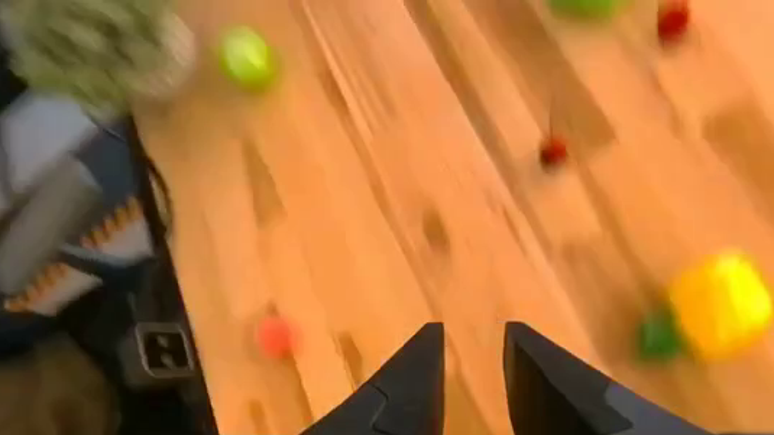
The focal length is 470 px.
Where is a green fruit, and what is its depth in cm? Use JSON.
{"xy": [248, 57], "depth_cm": 43.9}
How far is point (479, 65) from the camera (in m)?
0.378
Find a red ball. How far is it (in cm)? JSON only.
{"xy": [676, 23], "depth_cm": 32.0}
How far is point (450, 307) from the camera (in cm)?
34.8
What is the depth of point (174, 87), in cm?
49.0
